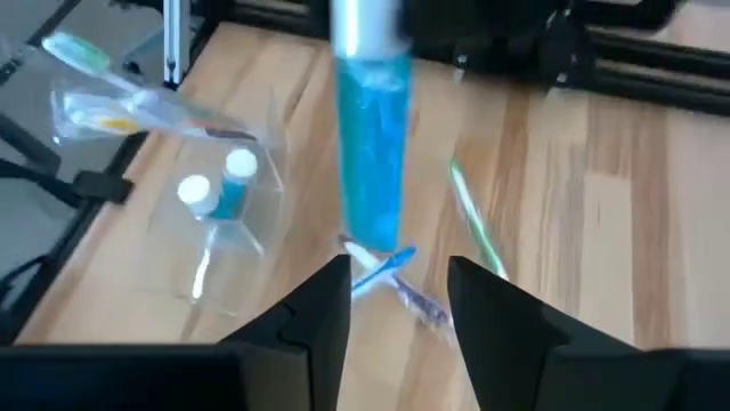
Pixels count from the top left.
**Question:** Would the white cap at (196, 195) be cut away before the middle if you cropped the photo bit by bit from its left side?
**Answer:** Yes.

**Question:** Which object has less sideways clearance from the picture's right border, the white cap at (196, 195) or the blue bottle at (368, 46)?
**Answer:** The blue bottle.

